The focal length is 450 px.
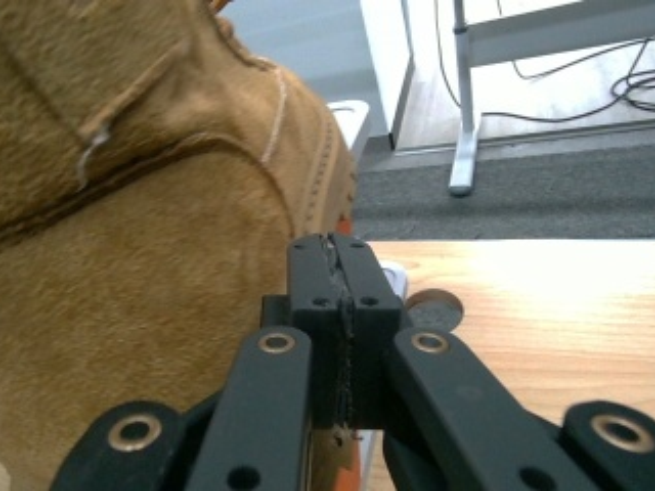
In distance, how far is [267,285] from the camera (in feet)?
0.381

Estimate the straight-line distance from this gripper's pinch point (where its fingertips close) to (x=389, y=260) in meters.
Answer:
0.323

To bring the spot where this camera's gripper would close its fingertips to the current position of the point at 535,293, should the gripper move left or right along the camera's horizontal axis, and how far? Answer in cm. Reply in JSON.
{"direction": "right", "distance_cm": 16.4}

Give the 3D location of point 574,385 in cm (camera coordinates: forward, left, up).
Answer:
(30.6, -16.1, -9.2)

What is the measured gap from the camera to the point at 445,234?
1.362 metres

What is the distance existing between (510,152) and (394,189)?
16.05 inches

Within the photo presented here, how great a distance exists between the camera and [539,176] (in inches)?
56.75

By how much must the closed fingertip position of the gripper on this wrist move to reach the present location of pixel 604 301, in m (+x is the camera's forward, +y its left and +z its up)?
(0.233, -0.205, -0.035)

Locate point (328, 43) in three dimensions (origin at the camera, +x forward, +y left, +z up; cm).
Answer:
(154.7, -0.1, 70.1)

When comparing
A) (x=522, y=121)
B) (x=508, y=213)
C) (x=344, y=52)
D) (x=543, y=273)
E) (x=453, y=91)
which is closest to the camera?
(x=543, y=273)

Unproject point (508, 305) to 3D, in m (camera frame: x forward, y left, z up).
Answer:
(0.364, -0.141, -0.047)

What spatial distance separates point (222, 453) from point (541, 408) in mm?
303

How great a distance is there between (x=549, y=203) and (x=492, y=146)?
36.3 cm

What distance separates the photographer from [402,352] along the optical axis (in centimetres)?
7.1

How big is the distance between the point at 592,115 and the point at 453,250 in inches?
58.37

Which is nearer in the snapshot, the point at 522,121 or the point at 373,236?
the point at 373,236

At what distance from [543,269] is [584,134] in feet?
4.555

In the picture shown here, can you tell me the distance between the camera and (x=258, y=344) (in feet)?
0.227

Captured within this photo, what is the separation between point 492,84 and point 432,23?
51.3 cm

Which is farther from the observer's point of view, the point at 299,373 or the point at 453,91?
the point at 453,91

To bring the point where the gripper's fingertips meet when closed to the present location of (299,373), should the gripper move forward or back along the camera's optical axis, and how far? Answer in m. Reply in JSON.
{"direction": "back", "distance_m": 0.049}

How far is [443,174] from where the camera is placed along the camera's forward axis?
5.154 ft

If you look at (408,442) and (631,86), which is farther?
(631,86)

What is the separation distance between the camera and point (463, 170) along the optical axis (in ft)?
4.927

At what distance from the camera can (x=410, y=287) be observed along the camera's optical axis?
0.403 m

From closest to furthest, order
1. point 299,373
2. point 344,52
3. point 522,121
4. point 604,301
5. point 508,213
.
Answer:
point 299,373
point 604,301
point 508,213
point 344,52
point 522,121

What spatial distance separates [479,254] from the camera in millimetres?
411
